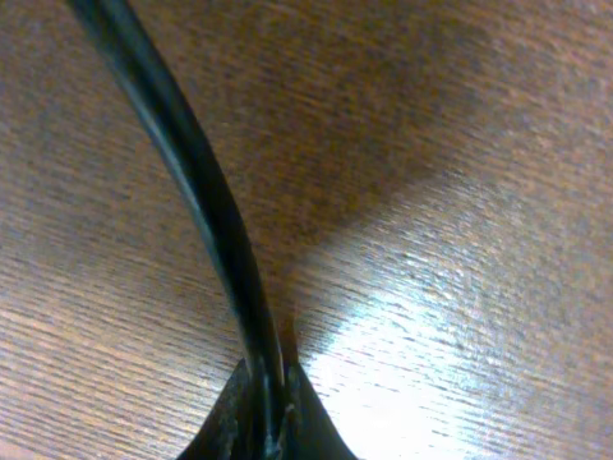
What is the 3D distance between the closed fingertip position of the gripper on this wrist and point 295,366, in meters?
0.01

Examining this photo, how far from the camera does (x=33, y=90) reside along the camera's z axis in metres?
0.07

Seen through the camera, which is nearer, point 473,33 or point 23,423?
point 473,33

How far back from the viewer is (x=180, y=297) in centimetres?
8.9

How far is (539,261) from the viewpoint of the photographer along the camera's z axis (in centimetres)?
8.7

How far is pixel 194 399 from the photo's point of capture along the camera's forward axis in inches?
3.84

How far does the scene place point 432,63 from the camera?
0.07m

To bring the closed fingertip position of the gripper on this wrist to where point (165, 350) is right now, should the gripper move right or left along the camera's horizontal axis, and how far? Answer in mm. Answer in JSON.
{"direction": "left", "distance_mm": 25}

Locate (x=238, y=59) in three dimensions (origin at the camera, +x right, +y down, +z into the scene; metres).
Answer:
(-0.012, -0.031, 0.074)

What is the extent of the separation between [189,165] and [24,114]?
3.5 cm

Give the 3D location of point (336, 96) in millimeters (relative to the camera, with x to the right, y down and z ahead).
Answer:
(5, -24, 76)

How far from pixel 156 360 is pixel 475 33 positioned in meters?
0.09

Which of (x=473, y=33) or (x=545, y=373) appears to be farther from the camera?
(x=545, y=373)

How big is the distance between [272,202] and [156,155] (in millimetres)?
24

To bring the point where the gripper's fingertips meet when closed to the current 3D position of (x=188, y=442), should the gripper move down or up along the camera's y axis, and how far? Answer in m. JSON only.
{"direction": "down", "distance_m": 0.019}

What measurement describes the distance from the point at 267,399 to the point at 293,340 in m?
0.02

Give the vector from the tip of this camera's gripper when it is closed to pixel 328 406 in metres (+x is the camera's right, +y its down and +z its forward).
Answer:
(0.013, 0.007, 0.004)

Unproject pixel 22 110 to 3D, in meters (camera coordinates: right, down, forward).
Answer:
(-0.055, -0.023, 0.076)

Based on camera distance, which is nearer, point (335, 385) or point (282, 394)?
point (282, 394)

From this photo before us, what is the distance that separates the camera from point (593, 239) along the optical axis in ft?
0.28

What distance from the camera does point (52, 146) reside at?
7.8cm

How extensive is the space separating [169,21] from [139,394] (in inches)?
3.24

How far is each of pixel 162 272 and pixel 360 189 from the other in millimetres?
45

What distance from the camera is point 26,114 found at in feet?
0.25

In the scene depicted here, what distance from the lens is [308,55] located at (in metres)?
0.07
